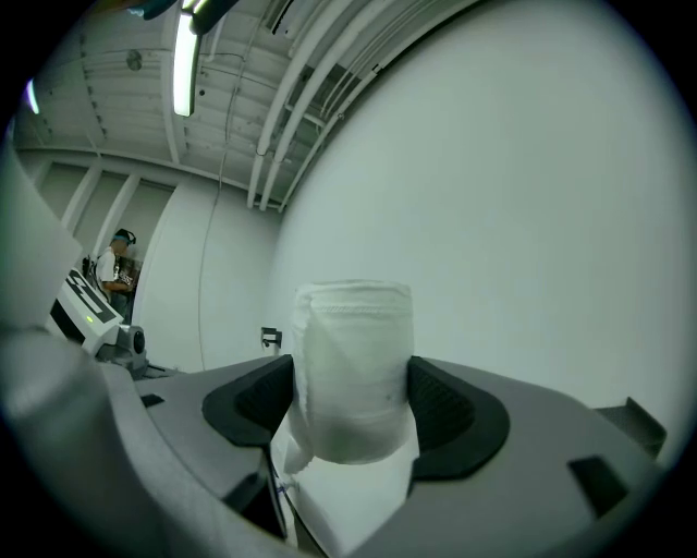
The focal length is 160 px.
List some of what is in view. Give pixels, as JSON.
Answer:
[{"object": "white toilet paper roll", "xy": [354, 359]}, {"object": "strip light", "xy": [186, 55]}, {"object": "person", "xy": [114, 268]}]

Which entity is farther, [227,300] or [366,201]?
[227,300]

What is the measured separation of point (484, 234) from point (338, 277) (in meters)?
0.37

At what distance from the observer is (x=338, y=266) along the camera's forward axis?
0.50 meters

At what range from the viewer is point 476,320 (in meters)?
0.17

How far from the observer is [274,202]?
2.04m

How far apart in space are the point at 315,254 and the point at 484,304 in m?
0.62

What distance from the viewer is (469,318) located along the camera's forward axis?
17.9 cm

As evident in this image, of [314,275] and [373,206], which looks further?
[314,275]

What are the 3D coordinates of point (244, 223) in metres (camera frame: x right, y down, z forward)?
(-1.397, -0.702, 1.920)

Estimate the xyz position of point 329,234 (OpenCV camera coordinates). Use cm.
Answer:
(-7.6, -15.8, 61.0)

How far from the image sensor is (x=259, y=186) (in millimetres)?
1862

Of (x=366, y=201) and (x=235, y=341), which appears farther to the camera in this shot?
(x=235, y=341)

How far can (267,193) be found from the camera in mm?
1726

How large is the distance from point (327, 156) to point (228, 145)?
142.6 cm

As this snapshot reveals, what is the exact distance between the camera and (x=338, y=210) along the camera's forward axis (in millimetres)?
593

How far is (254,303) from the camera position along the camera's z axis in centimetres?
178.7

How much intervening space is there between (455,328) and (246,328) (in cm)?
206.5
